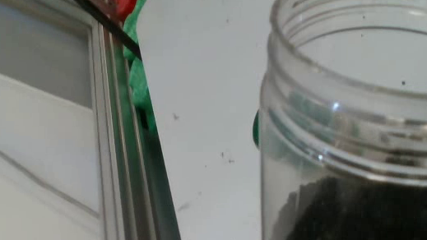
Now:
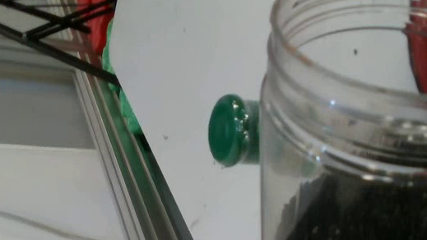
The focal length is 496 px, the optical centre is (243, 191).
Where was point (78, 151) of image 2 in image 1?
[74, 106]
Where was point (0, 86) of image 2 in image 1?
[14, 19]
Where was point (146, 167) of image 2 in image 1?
[139, 141]
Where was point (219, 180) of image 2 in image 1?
[222, 172]
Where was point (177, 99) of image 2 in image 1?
[199, 84]
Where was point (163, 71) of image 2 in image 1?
[192, 53]
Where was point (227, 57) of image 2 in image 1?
[266, 57]
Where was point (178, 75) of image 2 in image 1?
[208, 61]
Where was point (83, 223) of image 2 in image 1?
[61, 178]
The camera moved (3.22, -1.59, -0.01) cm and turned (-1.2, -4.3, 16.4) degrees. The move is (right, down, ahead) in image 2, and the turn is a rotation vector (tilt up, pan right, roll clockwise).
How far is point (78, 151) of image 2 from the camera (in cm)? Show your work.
In image 1: (74, 106)
Lens distortion: small
Corrected for the turn = (74, 106) rotated by (1.2, 4.3, -16.4) degrees = (96, 143)
Shift in x = 96 - 78 = 18 px
Pixels from centre = 96 - 243 = -147 px
Depth = (focal length × move right - pixels from centre × move ahead) / shift = (496 × 3.22 - (-147) × (-0.01)) / 18 = (1597.12 - 1.47) / 18 = 1595.65 / 18 = 88.6 cm
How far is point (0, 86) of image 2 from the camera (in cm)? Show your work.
In image 1: (14, 19)
Lens distortion: small
Corrected for the turn = (14, 19) rotated by (1.2, 4.3, -16.4) degrees = (17, 78)
Shift in x = 17 - 0 = 17 px
Pixels from centre = 17 - 243 = -226 px
Depth = (focal length × move right - pixels from centre × move ahead) / shift = (496 × 3.22 - (-226) × (-0.01)) / 17 = (1597.12 - 2.26) / 17 = 1594.86 / 17 = 93.8 cm
